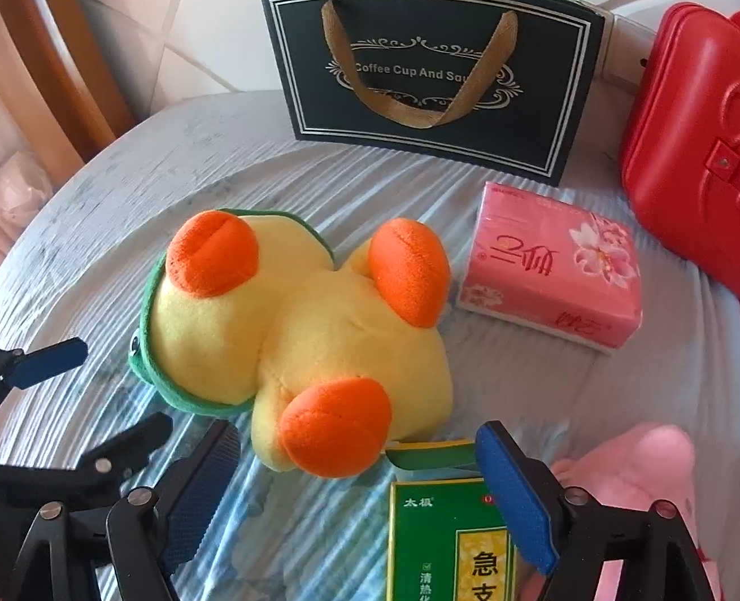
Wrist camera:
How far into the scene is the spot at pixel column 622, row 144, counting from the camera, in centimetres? 25.0 centimeters
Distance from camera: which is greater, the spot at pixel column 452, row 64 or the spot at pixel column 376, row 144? the spot at pixel column 376, row 144
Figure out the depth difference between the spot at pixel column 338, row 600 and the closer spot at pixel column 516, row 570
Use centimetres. 4.1 centimeters
